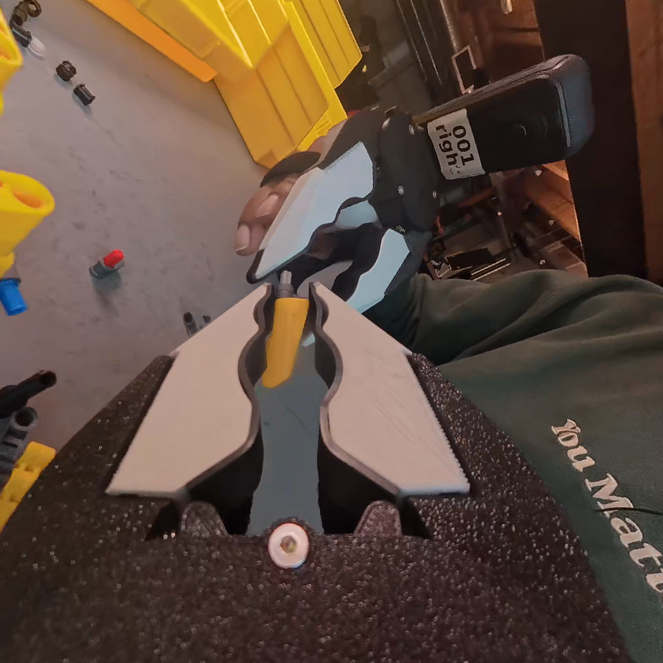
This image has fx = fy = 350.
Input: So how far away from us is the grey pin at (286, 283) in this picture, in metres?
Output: 0.141
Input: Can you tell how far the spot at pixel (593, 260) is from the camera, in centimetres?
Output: 447.2
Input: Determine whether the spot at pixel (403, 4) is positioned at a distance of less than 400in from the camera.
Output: yes
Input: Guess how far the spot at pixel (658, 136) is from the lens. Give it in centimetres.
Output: 351.7
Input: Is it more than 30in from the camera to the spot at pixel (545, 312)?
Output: no
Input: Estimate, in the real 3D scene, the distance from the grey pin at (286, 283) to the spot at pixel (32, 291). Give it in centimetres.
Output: 9.3
